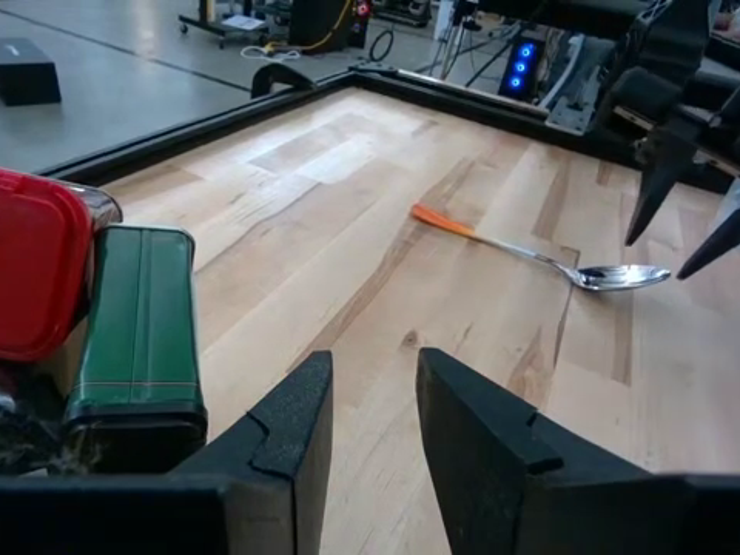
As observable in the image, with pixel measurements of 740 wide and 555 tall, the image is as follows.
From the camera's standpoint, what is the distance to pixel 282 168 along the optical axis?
47.7 cm

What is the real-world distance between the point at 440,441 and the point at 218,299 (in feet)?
0.770

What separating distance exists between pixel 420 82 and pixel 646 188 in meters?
0.510

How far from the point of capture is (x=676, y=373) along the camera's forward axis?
1.071 ft

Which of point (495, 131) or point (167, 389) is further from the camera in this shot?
point (495, 131)

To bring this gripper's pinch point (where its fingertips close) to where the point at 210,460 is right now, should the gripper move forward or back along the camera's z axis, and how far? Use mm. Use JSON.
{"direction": "back", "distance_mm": 50}

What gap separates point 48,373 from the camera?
0.123m

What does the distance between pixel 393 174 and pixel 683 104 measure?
246 millimetres

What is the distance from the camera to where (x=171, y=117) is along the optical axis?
3060 mm

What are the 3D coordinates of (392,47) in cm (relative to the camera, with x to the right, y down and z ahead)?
(24.1, -261.6, 570.6)

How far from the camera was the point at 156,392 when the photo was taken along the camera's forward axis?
105 millimetres

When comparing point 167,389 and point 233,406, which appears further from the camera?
point 233,406

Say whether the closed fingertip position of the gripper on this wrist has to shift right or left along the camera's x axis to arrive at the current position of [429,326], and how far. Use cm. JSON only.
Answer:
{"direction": "right", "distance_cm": 3.5}

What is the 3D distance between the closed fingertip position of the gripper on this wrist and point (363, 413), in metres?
0.147

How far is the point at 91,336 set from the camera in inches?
4.36

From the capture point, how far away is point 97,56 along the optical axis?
12.368 feet

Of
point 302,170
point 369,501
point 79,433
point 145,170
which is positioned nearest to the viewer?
point 79,433

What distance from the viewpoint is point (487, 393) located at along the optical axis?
0.083m

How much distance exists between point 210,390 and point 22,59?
11.554 ft

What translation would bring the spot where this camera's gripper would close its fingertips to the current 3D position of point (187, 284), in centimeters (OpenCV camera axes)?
(-5.3, -1.8, 2.6)

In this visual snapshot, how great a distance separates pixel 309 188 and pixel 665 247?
1.111 feet

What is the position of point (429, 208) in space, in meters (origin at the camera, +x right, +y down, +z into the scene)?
(0.053, -0.063, 0.464)

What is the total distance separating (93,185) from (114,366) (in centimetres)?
32.8

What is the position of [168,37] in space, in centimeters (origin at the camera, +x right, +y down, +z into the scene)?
(-188.5, -224.4, 452.8)

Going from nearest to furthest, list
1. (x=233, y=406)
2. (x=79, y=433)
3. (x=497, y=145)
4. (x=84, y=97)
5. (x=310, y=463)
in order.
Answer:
(x=310, y=463) → (x=79, y=433) → (x=233, y=406) → (x=497, y=145) → (x=84, y=97)

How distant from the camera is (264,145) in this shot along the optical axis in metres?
0.516

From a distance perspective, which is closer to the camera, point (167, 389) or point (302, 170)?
point (167, 389)
